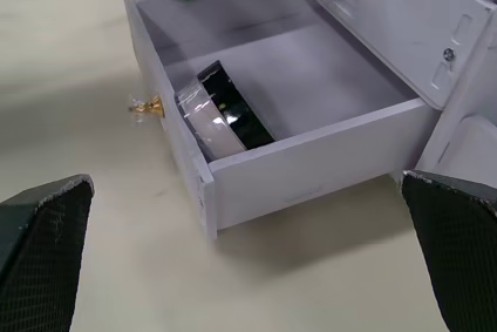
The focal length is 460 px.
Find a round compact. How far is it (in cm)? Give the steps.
Pixel: (223, 121)
Opposite edges: (196, 135), (245, 101)
Span in the image = sqrt((245 - 196)^2 + (135 - 101)^2) = 60 px
Real span: about 2.8 cm
Depth = focal length * real span / span in the image = 460 * 2.8 / 60 = 21.5 cm
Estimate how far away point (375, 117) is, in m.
0.21
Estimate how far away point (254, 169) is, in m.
0.20
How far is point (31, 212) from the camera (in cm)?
7.3
